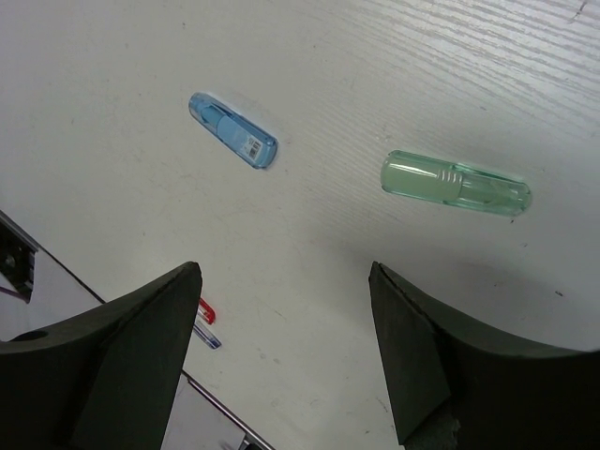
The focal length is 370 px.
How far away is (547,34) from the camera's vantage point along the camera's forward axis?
0.19 metres

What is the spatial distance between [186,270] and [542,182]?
0.20 metres

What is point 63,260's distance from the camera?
0.48m

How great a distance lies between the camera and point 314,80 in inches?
9.91

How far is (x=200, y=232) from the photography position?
34.7 cm

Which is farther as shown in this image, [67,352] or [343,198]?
[343,198]

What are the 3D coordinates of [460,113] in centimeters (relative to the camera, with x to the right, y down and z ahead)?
(9.5, -6.9, 21.5)

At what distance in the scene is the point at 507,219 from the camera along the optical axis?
0.22 m

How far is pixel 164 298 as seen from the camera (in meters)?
0.11

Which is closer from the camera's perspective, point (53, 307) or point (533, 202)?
point (533, 202)

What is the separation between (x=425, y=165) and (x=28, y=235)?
54.5 centimetres

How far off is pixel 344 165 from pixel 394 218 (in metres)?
0.05

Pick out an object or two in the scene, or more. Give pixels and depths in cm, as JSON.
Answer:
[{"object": "blue marker", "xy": [232, 131], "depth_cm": 28.2}, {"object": "mint marker", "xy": [455, 183], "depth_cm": 21.9}]

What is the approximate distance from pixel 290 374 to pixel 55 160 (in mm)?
364

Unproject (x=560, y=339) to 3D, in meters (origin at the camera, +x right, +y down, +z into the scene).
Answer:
(0.161, 0.068, 0.225)

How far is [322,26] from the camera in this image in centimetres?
23.9

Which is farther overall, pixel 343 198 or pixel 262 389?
pixel 262 389

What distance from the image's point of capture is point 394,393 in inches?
4.48
